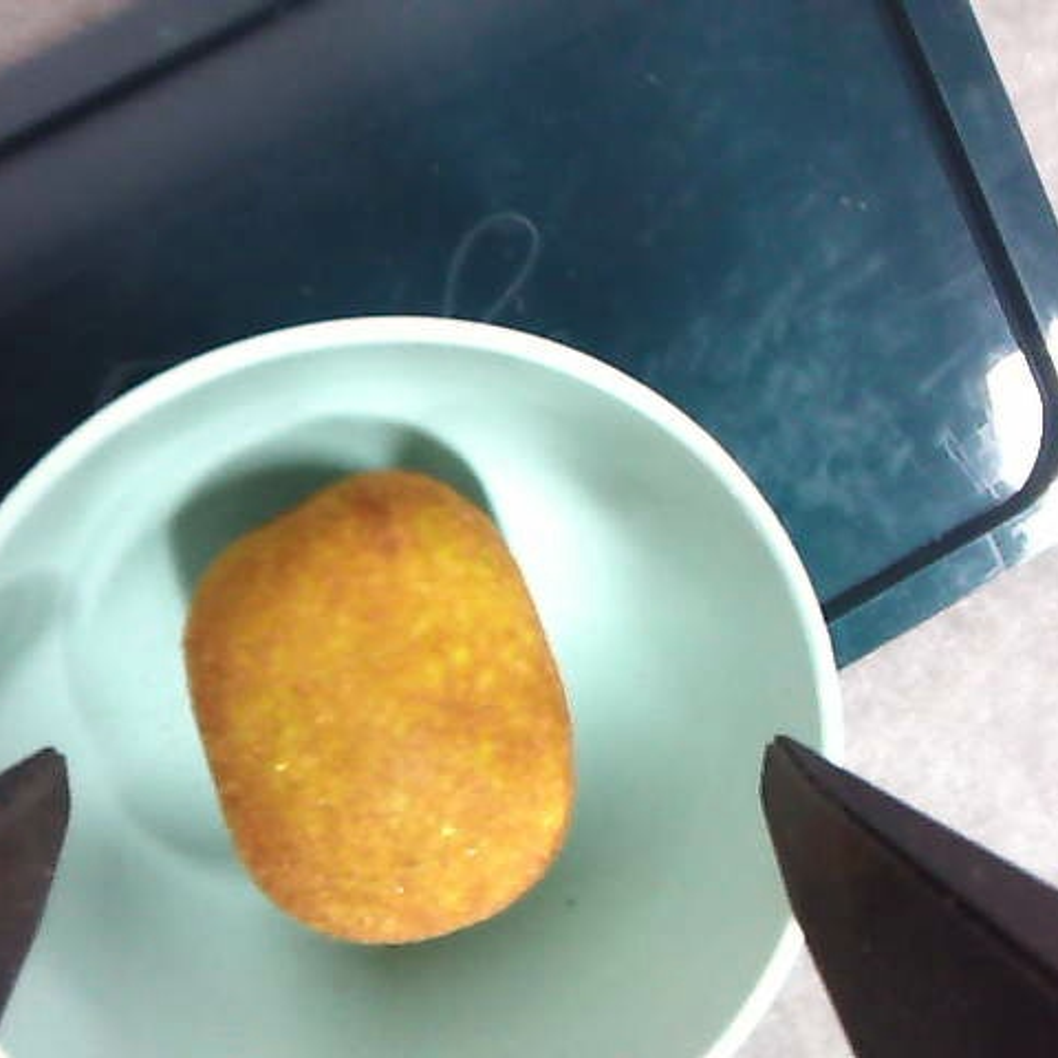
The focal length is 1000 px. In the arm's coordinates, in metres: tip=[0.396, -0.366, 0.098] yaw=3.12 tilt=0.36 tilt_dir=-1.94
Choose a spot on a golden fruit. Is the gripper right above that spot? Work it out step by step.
Golden fruit: pixel (375, 706)
Spot straight below the gripper: (409, 736)
Offset right in the image ≈ -0.005 m
Offset up in the image ≈ 0.004 m
Image right, in the arm's axes = (cos(yaw), sin(yaw)) = (cos(3.12), sin(3.12)) = (-1.000, 0.022)
Image up, in the arm's axes = (-sin(yaw), cos(yaw)) = (-0.022, -1.000)
Move = offset right × image right + offset up × image up = -0.005 × (-1.000, 0.022) + 0.004 × (-0.022, -1.000) = (0.005, -0.004) m
Goal = tip + move = (0.396, -0.366) + (0.005, -0.004) = (0.401, -0.370) m
Length of the move = √(0.005² + (-0.004)²) = 0.006 m
Lined up (within 0.02 m)? 0.006 < 0.02, so yes
